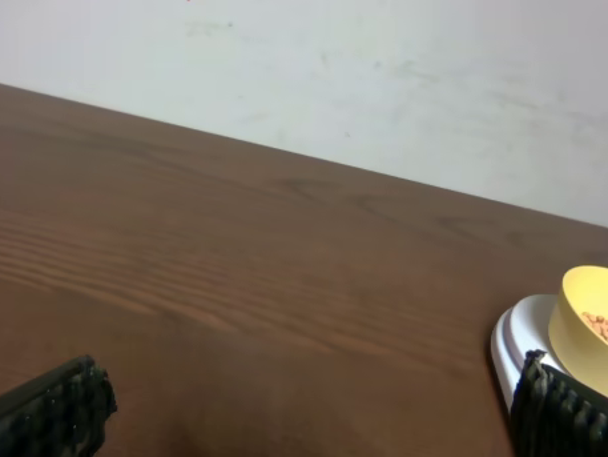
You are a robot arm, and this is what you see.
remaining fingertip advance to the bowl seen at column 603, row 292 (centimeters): 22
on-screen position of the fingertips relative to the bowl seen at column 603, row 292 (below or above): below
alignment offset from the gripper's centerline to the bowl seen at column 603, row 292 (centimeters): right by 23, then down by 12
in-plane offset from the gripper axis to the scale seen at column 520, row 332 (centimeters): right by 16, then down by 14
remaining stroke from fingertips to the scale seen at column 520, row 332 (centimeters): 19
